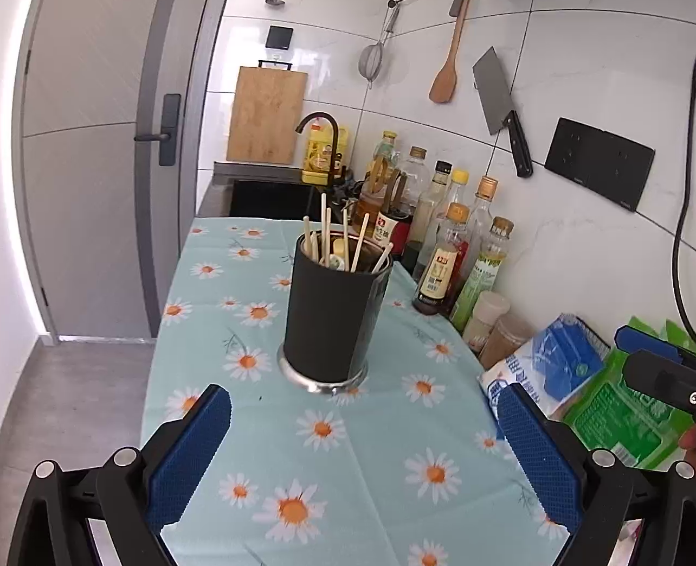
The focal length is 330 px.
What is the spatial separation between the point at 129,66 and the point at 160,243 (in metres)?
0.762

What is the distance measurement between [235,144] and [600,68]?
1.149 metres

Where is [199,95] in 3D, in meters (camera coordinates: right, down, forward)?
(-0.554, -0.692, 1.008)

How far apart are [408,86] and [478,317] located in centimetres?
72.8

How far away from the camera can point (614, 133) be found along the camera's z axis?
308 millimetres

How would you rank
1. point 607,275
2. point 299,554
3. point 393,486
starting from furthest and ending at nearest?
point 607,275 > point 393,486 > point 299,554

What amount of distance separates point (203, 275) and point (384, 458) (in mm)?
430

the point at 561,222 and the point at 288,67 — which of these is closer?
the point at 561,222

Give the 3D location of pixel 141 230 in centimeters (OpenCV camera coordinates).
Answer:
(-87.6, -22.8, 121.5)

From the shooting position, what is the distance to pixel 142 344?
150.7cm

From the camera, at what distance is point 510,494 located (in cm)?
29.1

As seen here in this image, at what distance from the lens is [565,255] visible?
0.413m

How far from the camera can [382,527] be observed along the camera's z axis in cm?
25.1

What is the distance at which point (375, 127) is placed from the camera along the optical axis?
1.080 metres

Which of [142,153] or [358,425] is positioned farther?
[142,153]

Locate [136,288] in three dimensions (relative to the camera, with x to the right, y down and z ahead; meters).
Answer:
(-0.984, 0.017, 1.336)

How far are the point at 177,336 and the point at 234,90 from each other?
1009 millimetres

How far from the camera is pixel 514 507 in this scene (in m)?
0.275

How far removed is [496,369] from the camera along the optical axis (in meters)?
0.421

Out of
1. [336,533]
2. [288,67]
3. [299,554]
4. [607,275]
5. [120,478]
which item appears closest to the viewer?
[120,478]

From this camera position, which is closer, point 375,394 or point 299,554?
point 299,554

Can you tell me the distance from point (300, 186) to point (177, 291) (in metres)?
0.816

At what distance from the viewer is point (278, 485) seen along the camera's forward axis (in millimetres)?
274
